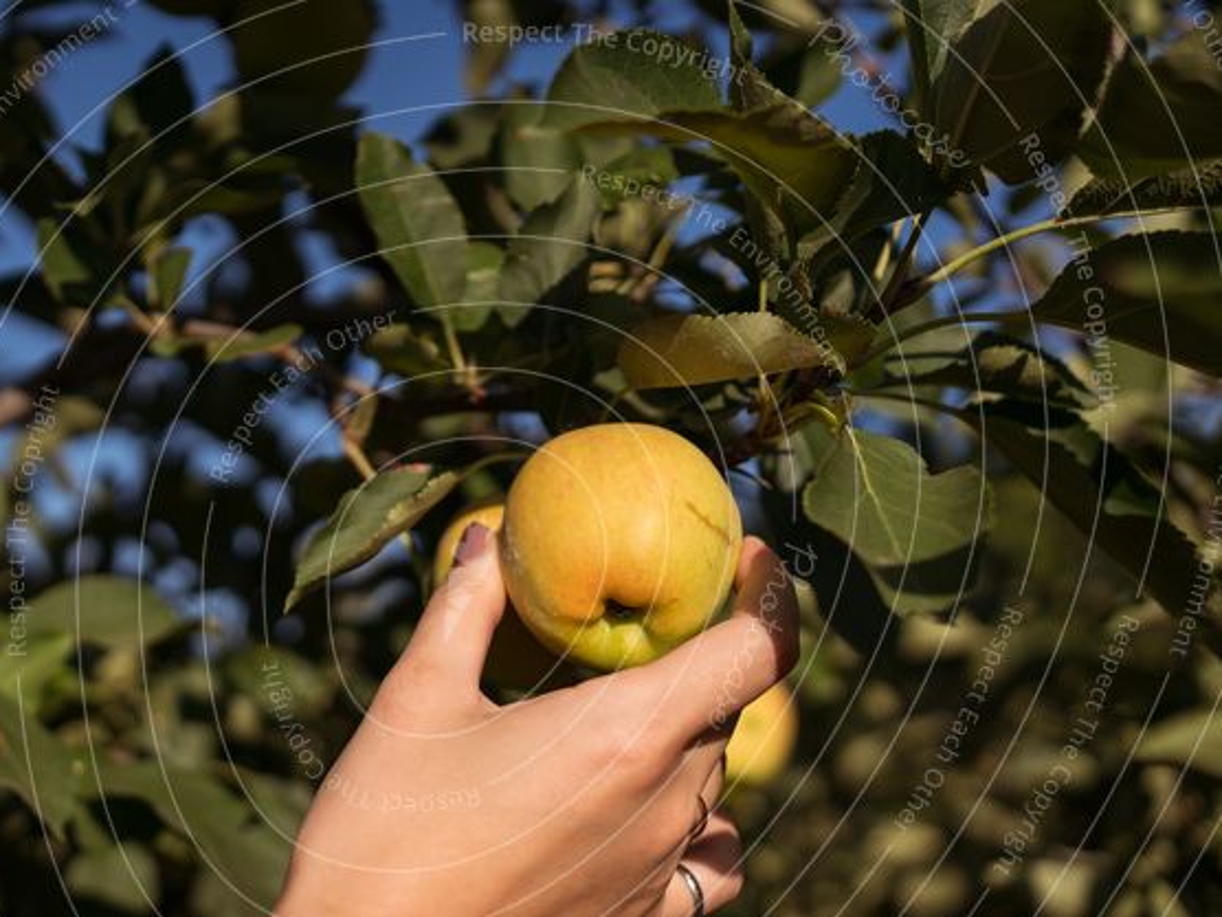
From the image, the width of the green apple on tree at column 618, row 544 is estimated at 6.8 centimeters.
